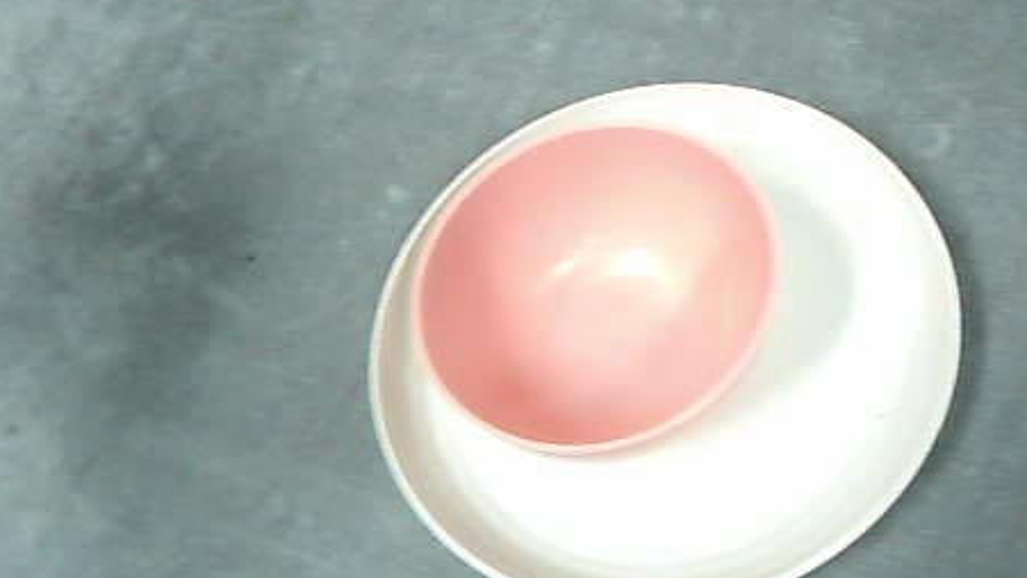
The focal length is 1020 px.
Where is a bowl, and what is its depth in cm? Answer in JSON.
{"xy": [593, 285], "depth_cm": 40.0}
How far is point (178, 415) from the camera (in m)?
0.418
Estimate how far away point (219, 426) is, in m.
0.411
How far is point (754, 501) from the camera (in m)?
0.345
